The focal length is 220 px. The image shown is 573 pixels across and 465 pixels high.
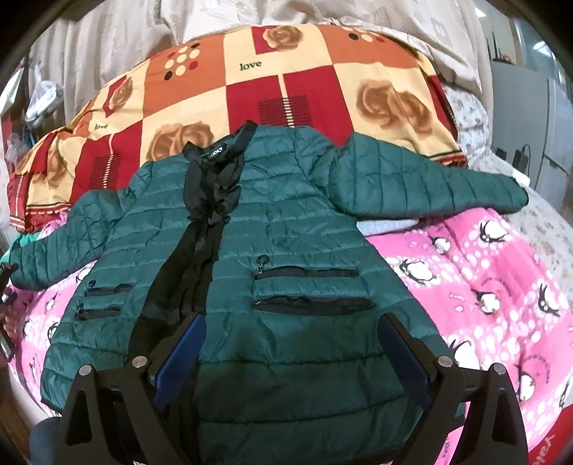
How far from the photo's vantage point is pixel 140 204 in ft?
1.193

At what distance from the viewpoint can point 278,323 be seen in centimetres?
17.7

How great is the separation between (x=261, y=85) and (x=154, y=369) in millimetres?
564

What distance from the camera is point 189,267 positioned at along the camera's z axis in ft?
0.828

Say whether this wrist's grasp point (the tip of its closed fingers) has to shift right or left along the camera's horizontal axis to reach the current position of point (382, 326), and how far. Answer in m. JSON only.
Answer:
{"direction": "right", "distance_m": 0.048}

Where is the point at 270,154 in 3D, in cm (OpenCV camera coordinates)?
(-3.4, -19.3, 39.7)

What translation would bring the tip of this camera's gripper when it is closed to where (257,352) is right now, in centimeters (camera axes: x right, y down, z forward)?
(-2.5, 3.8, 2.5)

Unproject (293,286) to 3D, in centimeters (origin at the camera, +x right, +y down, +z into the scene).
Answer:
(0.5, 3.2, 21.4)

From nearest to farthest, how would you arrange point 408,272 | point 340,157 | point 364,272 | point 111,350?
point 111,350, point 364,272, point 408,272, point 340,157

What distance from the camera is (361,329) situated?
0.559 feet

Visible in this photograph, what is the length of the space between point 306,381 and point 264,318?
0.066 m

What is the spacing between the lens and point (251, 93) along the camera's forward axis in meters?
0.416

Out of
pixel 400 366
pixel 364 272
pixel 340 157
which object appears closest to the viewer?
pixel 400 366

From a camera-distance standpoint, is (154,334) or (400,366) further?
(154,334)

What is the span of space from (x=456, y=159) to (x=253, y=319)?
1.611 feet

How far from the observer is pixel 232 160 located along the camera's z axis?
401 millimetres

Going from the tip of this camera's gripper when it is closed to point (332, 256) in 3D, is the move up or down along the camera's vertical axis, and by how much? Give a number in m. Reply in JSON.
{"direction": "up", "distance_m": 0.034}

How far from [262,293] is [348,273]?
0.094 meters

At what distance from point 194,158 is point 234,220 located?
20.3cm

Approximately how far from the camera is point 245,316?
18.1 centimetres

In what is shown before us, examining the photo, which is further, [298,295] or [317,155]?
[317,155]

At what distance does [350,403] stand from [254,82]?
60.1 cm

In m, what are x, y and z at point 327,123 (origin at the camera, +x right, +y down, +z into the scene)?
(0.087, -0.287, 0.422)

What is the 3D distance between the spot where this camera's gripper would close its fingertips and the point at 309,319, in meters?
0.058

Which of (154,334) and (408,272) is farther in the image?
(408,272)

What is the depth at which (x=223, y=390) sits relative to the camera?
0.129 meters

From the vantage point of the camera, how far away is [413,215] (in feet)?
1.036
